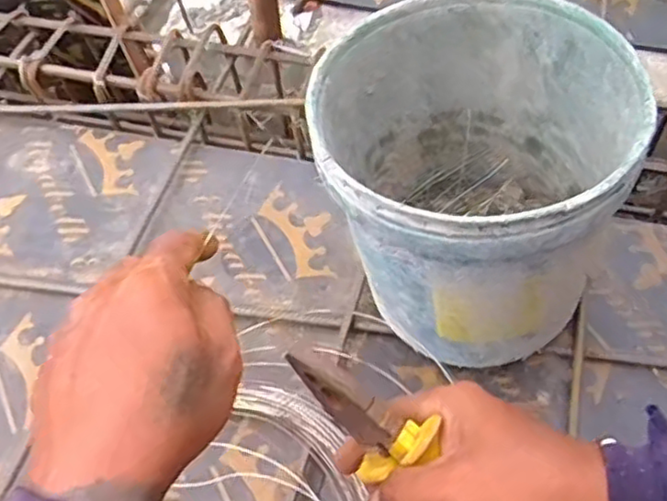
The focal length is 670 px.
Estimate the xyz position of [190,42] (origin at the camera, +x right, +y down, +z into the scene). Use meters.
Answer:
(-0.229, -0.340, 1.117)

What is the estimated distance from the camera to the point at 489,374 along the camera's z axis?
2.661 feet

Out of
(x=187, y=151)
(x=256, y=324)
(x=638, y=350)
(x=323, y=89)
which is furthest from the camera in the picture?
(x=187, y=151)

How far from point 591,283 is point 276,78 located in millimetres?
629

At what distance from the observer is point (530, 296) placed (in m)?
0.64

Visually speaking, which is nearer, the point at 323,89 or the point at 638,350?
the point at 323,89

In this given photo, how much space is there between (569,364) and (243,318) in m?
0.41

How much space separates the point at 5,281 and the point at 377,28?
2.011 feet

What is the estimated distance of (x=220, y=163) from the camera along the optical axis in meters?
1.03

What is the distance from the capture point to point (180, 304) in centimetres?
30.7

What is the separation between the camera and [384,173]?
2.691 feet

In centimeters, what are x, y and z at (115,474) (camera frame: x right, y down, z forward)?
(-7.7, 8.0, 26.4)

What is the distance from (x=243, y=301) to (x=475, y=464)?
608 mm

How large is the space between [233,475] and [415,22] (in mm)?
537

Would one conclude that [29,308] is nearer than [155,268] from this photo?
No

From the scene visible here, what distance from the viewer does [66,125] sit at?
1104 mm

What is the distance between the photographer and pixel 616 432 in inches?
29.49

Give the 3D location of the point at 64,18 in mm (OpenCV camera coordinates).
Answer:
(-459, -403, 1211)

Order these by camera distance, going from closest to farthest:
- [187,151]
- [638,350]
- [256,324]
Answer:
[638,350] → [256,324] → [187,151]

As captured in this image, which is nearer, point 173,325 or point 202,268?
point 173,325

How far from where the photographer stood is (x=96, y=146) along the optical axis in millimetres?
1058

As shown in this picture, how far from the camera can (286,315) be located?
2.909ft

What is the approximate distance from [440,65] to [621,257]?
355mm
